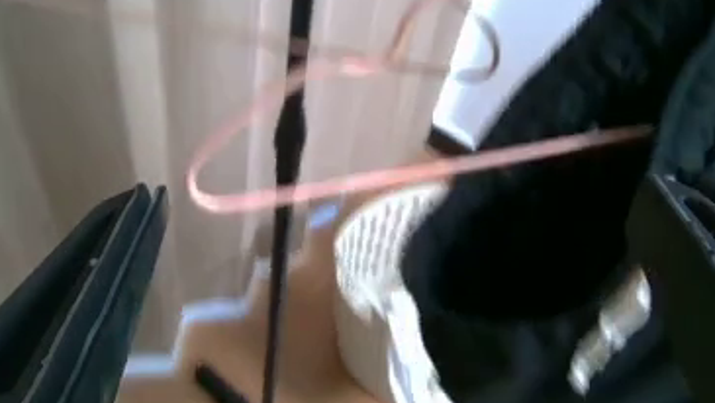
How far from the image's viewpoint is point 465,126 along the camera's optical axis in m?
1.86

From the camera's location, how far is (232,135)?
1.03m

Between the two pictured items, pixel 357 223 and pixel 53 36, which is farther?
pixel 357 223

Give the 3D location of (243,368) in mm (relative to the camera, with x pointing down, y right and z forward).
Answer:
(355, -243, 1328)

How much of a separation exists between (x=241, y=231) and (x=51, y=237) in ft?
1.52

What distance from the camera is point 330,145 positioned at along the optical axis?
138.2cm

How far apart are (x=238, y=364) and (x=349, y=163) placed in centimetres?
53.6

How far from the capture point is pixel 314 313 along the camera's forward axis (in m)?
1.45

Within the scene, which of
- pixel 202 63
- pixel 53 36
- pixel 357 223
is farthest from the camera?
pixel 357 223

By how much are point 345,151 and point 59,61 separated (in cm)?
84.8

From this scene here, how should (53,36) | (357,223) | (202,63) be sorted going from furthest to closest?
(357,223) → (202,63) → (53,36)

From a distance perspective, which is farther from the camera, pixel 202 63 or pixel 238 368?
pixel 238 368

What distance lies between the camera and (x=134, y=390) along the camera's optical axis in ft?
4.14

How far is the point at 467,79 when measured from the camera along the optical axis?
1680mm

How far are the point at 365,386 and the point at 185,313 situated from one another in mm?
415

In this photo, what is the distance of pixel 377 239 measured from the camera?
1.34 meters

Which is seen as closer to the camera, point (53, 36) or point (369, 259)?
point (53, 36)

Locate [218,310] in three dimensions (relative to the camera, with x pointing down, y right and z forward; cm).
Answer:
(24.5, -31.5, 141.7)

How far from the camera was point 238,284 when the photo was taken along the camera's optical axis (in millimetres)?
1405

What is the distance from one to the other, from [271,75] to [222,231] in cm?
34.3

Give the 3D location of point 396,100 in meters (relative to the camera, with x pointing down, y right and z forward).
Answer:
(-0.242, 0.091, 1.544)

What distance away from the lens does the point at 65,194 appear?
2.670 ft

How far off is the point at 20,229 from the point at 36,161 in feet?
0.34
